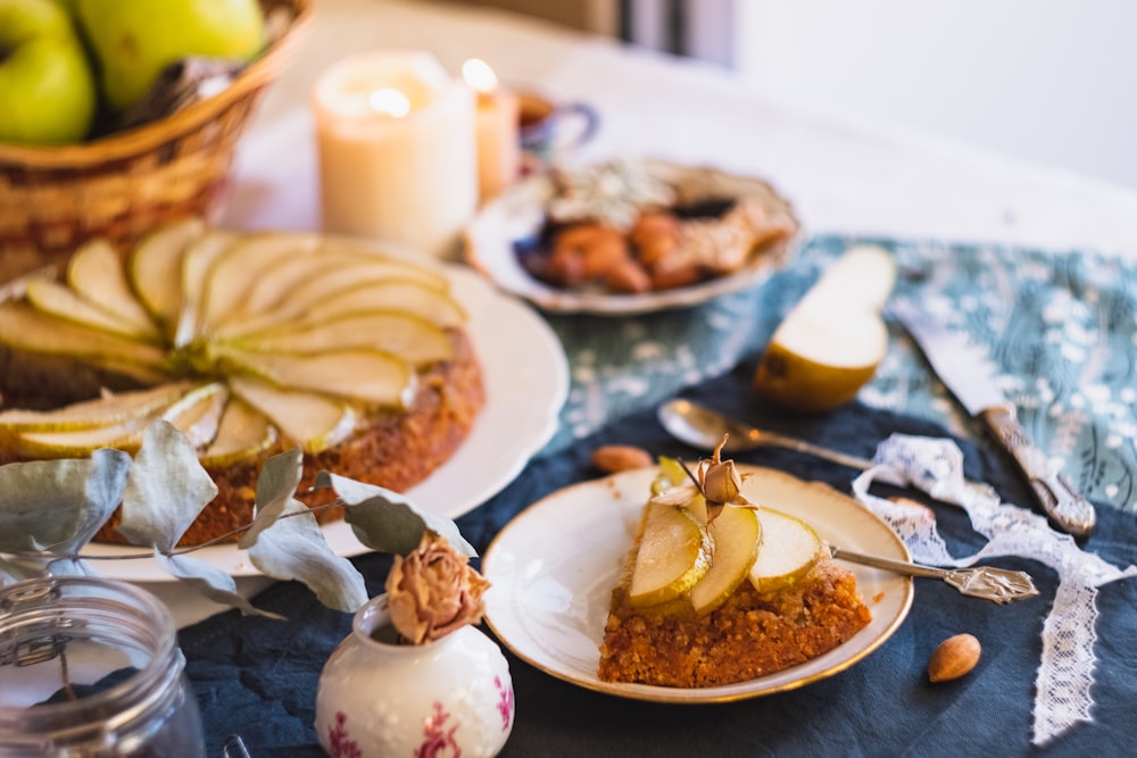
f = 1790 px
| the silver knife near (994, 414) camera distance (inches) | 29.9 |
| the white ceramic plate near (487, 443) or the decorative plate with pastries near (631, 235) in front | white ceramic plate |
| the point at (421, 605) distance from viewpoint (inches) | 22.5 |
